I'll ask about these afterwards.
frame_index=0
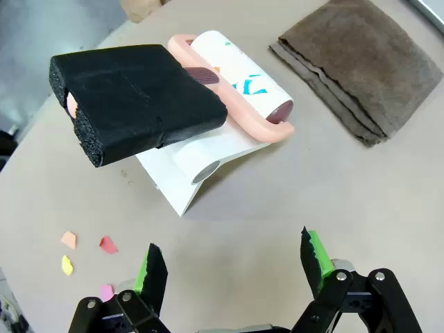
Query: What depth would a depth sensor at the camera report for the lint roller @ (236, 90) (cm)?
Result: Roughly 18.3 centimeters
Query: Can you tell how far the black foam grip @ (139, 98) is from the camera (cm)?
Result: Roughly 11.8 centimeters
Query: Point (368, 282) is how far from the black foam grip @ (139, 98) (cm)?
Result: Roughly 13.7 centimeters
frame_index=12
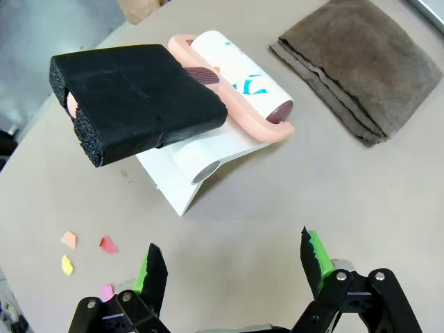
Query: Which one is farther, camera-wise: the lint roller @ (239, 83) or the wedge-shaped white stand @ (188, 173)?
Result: The lint roller
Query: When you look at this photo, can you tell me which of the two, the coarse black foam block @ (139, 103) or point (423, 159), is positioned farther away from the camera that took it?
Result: Point (423, 159)
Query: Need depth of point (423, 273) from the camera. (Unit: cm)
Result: Roughly 20.6 centimeters
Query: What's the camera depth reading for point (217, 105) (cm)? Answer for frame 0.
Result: Roughly 14.7 centimeters
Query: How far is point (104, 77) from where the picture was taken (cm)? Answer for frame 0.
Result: Roughly 11.4 centimeters
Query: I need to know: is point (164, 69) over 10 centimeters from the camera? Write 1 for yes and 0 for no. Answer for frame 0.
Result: 1
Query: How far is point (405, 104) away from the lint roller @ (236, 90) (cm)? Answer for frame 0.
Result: Roughly 19.9 centimeters
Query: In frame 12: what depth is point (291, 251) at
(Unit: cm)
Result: Roughly 22.9 centimeters
